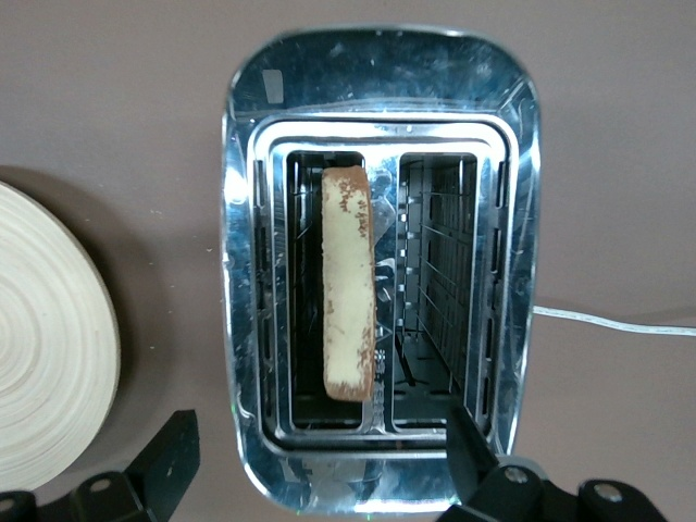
depth reading for the point at [334, 344]: 16.2 cm
the point at [311, 458] distance from lens: 21.7 cm
farther one between the point at [606, 45] and the point at [278, 46]: the point at [606, 45]
3D dist the point at [409, 493] to the point at [606, 45]: 37.9 cm
the point at [263, 200] observed depth: 19.3 cm
